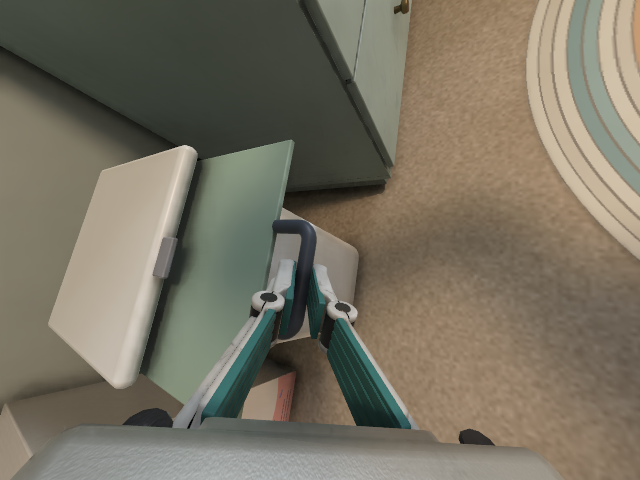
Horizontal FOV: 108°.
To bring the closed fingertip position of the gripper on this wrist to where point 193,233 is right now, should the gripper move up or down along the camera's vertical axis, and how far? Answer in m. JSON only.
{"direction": "up", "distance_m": 0.040}

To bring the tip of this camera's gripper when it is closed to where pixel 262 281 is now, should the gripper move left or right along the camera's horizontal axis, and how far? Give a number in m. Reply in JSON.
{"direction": "left", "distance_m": 0.033}

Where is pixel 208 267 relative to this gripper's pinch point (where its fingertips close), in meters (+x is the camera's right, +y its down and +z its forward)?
(-0.095, -0.006, 0.058)

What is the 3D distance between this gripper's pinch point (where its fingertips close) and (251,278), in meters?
0.05

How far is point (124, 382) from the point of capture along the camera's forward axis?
21.2 centimetres

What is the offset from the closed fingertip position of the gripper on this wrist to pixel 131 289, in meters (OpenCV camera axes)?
(-0.174, 0.016, 0.063)

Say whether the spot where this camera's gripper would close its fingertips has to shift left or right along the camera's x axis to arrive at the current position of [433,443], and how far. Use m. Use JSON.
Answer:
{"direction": "right", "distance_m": 0.038}

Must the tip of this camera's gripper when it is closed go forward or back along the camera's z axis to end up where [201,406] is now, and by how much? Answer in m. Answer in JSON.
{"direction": "back", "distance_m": 0.106}

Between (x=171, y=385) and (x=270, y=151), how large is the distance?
0.772 ft

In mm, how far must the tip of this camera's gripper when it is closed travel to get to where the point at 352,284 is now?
505

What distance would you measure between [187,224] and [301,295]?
17.8 cm

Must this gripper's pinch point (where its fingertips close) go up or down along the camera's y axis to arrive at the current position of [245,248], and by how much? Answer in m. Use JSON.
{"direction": "up", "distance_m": 0.026}

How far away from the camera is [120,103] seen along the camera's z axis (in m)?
0.49

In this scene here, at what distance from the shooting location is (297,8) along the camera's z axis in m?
0.27

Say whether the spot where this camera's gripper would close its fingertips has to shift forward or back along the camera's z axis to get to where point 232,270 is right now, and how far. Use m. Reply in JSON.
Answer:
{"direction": "forward", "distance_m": 0.040}

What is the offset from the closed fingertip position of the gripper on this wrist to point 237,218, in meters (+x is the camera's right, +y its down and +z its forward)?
(-0.065, -0.054, 0.053)

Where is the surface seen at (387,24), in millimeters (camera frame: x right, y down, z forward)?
(140, -447, 483)

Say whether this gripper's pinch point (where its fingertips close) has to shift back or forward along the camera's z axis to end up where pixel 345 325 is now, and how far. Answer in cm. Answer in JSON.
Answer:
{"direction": "back", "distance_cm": 5.7}

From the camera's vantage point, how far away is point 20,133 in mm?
416
